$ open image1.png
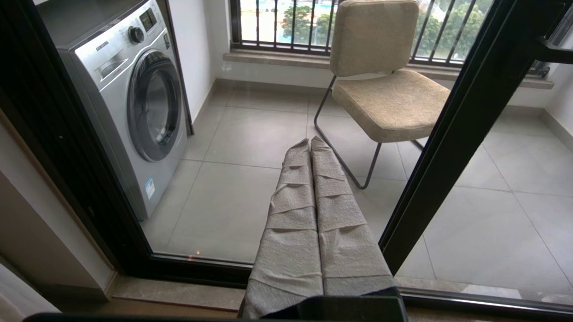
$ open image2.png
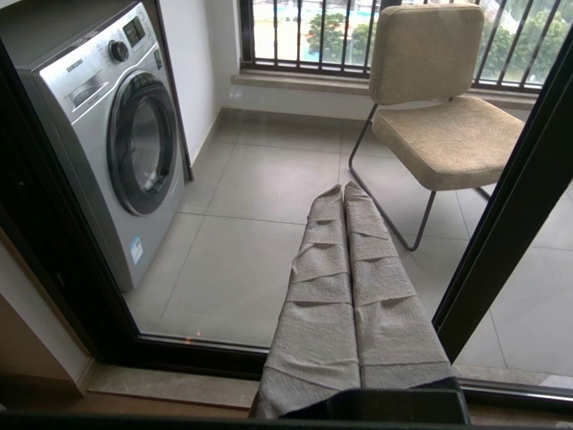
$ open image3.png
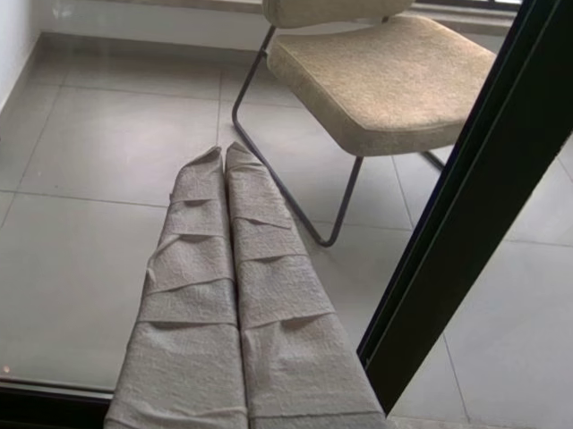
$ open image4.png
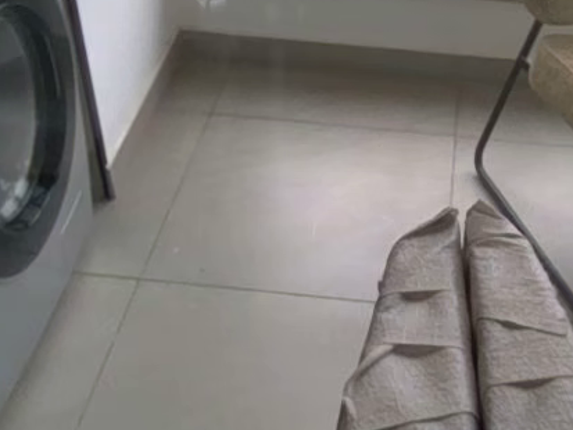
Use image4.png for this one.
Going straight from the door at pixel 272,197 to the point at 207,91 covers 42 centimeters.
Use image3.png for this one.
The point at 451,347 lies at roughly 146 centimeters from the camera.
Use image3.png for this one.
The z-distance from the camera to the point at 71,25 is 202 centimeters.
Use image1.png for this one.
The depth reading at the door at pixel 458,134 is 60 centimeters.
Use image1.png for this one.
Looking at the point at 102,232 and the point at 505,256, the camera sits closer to the point at 102,232.
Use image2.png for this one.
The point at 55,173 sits 80 centimeters from the camera.
